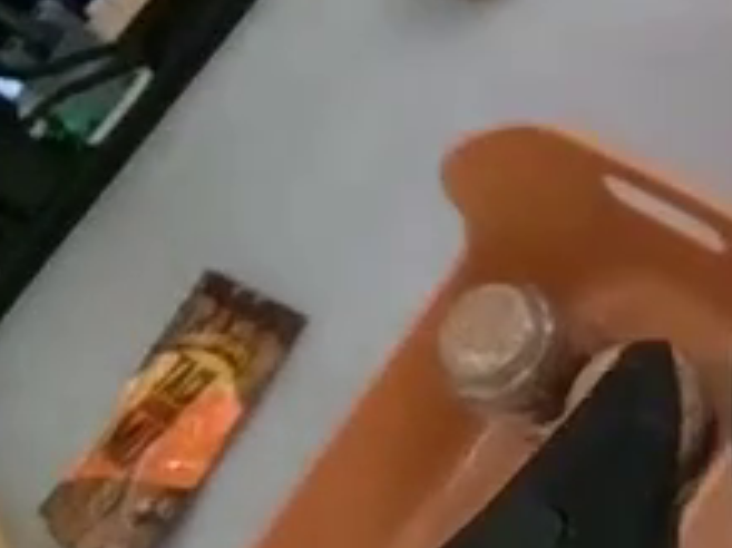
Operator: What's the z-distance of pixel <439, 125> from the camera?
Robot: 48 cm, roughly.
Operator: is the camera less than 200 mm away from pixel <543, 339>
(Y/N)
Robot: N
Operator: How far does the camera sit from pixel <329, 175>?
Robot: About 52 cm.
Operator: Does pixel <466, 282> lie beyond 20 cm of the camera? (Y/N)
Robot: Y
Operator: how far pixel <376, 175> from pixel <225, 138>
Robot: It's about 13 cm.
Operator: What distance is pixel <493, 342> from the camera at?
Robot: About 32 cm.
